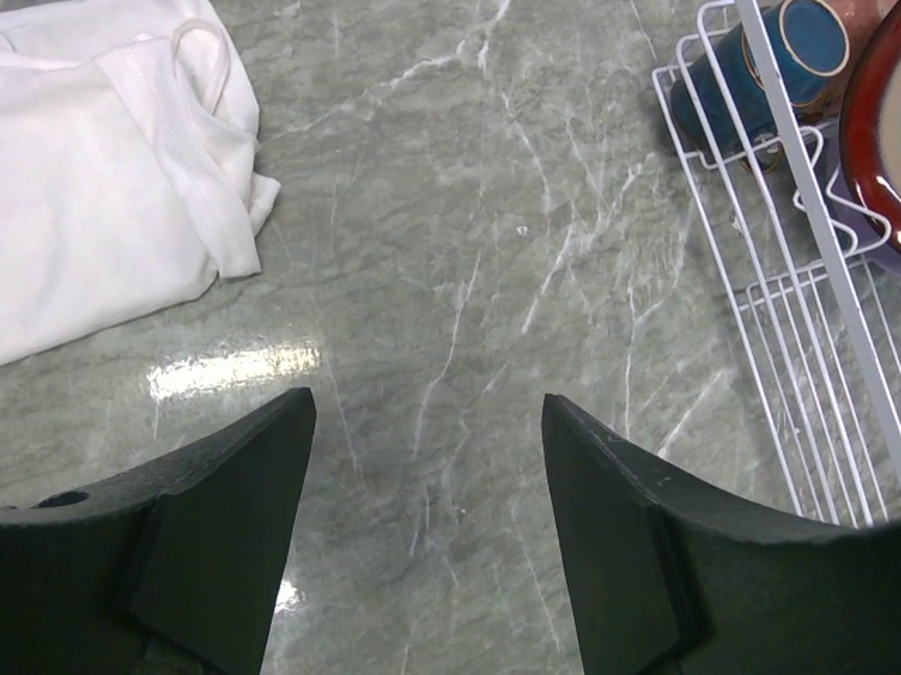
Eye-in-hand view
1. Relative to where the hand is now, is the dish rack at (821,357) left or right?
right
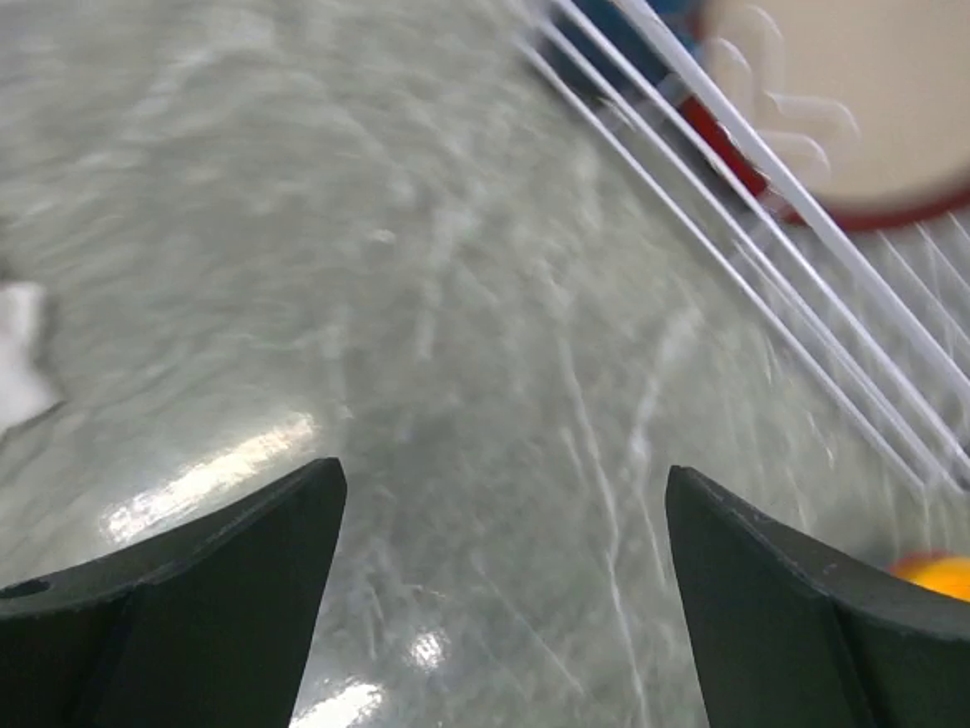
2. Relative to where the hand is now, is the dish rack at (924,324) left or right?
right
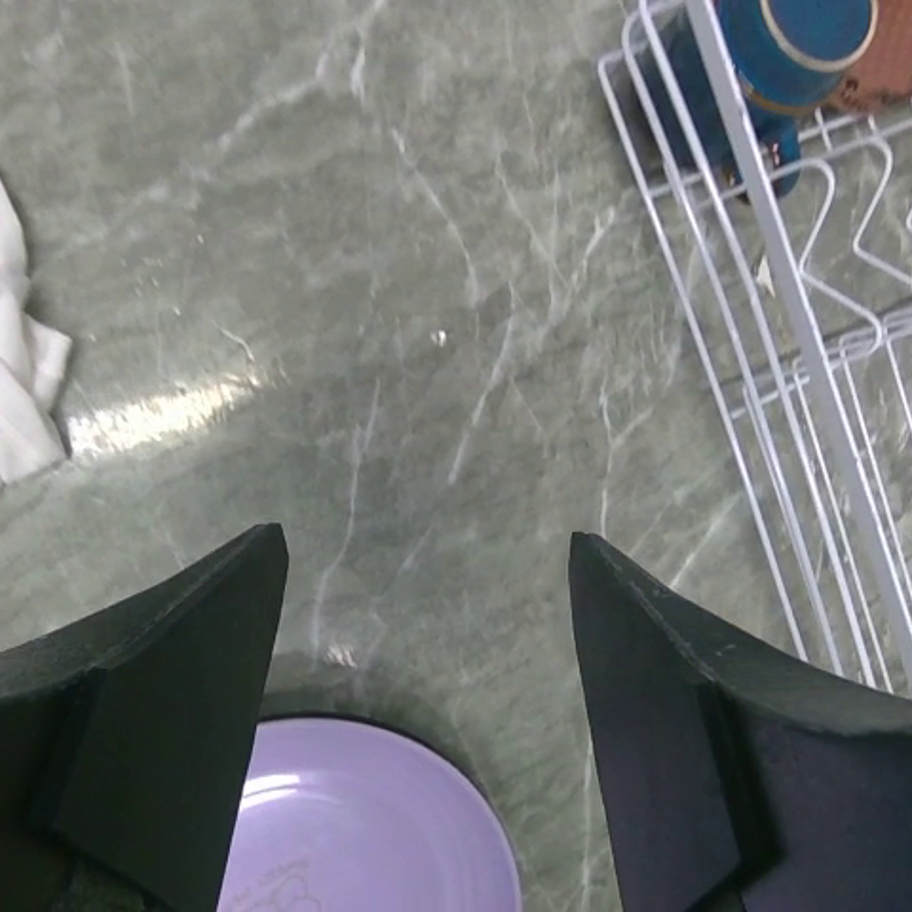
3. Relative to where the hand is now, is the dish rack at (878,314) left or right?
right
